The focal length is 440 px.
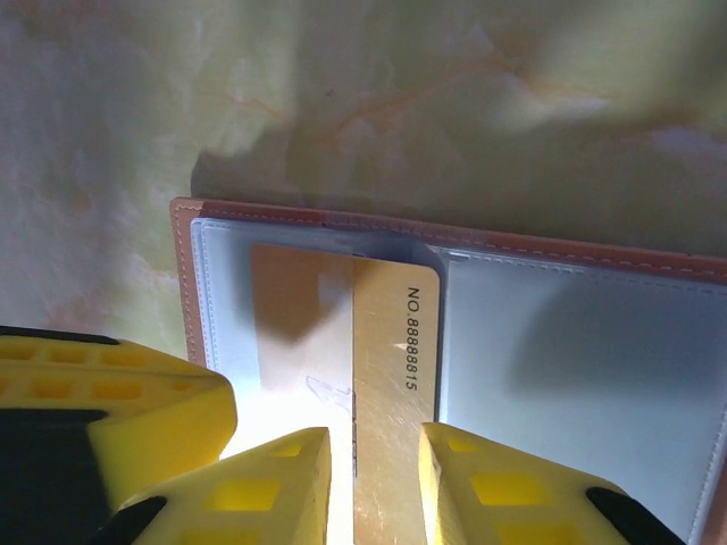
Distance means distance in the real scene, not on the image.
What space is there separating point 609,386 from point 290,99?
0.100m

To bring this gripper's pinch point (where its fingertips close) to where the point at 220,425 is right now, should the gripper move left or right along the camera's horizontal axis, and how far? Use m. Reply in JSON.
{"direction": "left", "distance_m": 0.039}

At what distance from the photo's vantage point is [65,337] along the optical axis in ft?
0.384

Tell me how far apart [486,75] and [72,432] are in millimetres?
105

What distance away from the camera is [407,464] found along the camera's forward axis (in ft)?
0.390

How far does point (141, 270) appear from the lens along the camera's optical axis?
168 millimetres

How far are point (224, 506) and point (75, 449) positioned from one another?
33 millimetres

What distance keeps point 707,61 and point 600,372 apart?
0.057 metres

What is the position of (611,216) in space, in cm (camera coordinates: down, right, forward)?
(-1.1, 4.7, 8.4)

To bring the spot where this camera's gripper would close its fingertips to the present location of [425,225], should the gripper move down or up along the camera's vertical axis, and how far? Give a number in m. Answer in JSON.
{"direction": "up", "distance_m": 0.048}

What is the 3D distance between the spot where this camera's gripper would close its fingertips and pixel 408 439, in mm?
26

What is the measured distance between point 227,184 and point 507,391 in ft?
0.317

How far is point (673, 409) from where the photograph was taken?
0.082 metres

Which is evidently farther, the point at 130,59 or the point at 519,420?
the point at 130,59

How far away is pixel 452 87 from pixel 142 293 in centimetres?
13.9

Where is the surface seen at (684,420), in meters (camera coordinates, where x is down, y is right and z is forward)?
(0.027, 0.059, 0.081)

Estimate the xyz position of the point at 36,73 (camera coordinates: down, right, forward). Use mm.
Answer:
(-77, -127, 169)

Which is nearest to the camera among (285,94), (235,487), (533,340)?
(235,487)

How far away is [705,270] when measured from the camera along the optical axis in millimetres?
78

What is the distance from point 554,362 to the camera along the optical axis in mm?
91

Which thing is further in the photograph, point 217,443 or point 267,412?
point 267,412

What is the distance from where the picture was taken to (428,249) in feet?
0.329

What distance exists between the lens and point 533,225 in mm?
92

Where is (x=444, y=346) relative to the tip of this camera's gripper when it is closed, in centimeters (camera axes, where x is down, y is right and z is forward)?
(-1.9, 1.6, 1.0)

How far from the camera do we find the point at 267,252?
12.3 cm

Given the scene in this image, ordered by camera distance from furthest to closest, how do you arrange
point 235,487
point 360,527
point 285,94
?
point 360,527, point 285,94, point 235,487

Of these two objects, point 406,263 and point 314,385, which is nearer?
point 406,263
